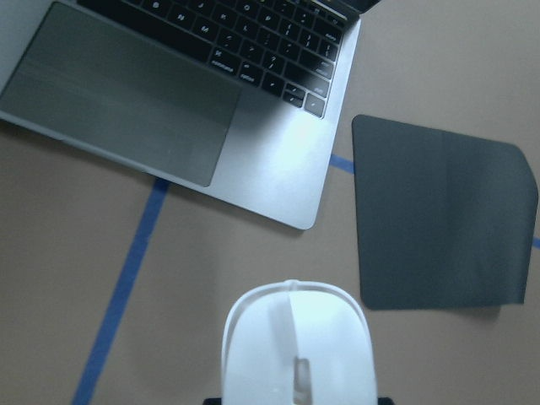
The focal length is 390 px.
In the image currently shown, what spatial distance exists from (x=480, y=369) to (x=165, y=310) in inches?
10.64

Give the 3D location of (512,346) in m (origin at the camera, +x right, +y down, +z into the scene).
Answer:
(0.220, 0.129, 0.353)

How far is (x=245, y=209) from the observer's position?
0.915 feet

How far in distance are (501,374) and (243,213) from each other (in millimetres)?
270

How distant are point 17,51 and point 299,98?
0.641 ft

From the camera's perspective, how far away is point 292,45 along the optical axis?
323 mm

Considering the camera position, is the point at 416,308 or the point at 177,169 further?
the point at 416,308

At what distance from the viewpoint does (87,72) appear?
0.256m

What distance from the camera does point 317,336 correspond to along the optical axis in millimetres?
157

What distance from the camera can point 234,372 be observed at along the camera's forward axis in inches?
6.08

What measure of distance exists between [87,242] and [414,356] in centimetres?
25.7

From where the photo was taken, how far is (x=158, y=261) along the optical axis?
254 mm

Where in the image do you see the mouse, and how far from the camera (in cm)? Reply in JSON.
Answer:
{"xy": [296, 346], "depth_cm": 15.2}

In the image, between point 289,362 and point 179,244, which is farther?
point 179,244

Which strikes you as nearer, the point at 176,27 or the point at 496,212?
the point at 176,27

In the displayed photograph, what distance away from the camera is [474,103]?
405 millimetres

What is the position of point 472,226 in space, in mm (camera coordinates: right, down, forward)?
(188, 21, 365)

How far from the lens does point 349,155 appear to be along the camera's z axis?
0.331m
